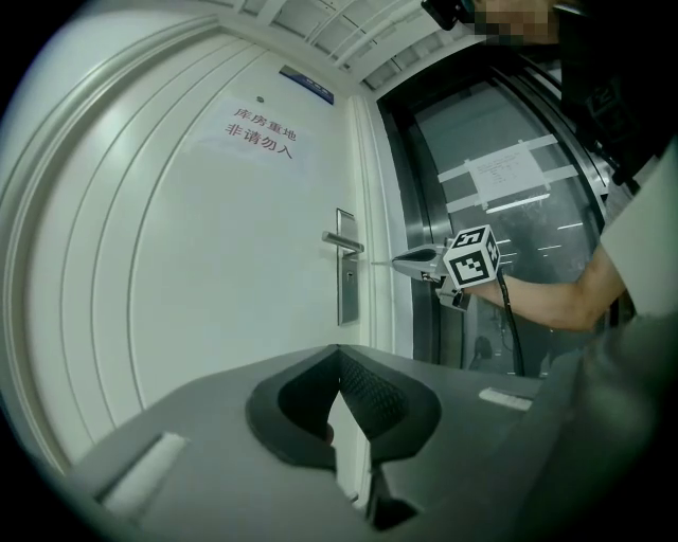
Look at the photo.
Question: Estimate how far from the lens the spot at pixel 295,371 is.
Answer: approx. 70 millimetres

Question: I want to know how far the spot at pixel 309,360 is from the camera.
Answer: approx. 82 millimetres

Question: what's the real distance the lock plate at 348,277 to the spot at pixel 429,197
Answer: approx. 639 millimetres

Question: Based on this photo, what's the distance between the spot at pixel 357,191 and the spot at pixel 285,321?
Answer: approx. 462 millimetres

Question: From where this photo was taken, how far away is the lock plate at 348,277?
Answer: approx. 432 millimetres

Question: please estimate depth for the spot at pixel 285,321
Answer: approx. 311 millimetres

